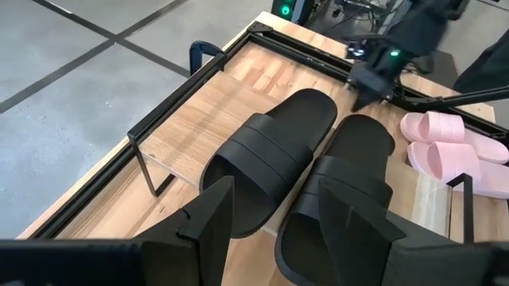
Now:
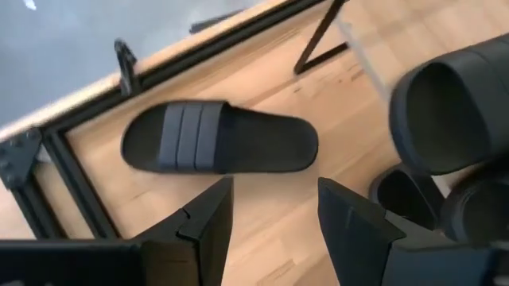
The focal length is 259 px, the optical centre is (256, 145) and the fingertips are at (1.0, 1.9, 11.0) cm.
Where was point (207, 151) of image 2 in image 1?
out of view
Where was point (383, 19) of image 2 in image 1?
[177, 139]
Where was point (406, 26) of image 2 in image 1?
[196, 135]
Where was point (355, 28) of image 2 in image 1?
[158, 155]
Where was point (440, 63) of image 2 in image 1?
[219, 155]
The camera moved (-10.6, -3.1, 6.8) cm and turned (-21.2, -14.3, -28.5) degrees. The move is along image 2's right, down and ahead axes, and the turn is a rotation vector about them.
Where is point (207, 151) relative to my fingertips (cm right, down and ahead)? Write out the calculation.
Same point in image 1: out of view, so can't triangulate
Depth ≈ 30.3 cm
Right of the camera = (x - centre x) · depth / focal length = (207 - 256) · 30.3 / 259 = -5.7 cm
Down from the camera = (y - centre y) · depth / focal length = (151 - 145) · 30.3 / 259 = 0.7 cm
Offset = (right, down, depth) - fingertips = (-5.7, 0.7, 30.3) - (1.0, 1.9, 11.0) = (-6.7, -1.2, 19.3) cm
Is that point where the fingertips would close? no
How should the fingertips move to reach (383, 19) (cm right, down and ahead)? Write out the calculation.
Same point in image 1: (177, 139)
Lens distortion: small
Without the rotation = (177, 139) rotated by (21.2, 14.3, 28.5) degrees = (275, 19)
Disparity in x = 275 - 383 = -108 px
Pixels from centre = 275 - 256 = 19 px
Depth = (focal length · move right - pixels from centre · move ahead) / disparity = (259 · (-10.6) - 19 · 6.8) / (-108) = (-2745.4 - 129.2) / (-108) = -2874.6 / (-108) = 26.6 cm
Right of the camera ≈ 13.3 cm
Down from the camera ≈ -13.2 cm
Offset = (right, down, depth) - fingertips = (13.3, -13.2, 26.6) - (1.0, 1.9, 11.0) = (12.3, -15.1, 15.6) cm
Is that point where the fingertips would close? no
